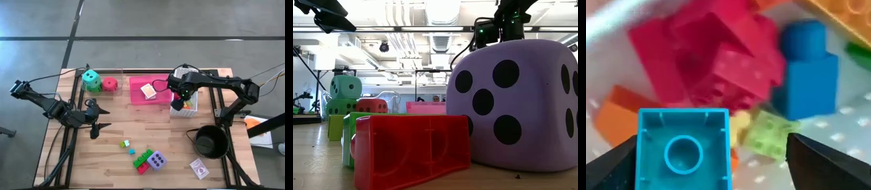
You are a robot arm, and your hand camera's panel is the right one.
Operator: how far sideways is the teal brick seen at (681,154) from the tool tip
Robot: 1.6 centimeters left
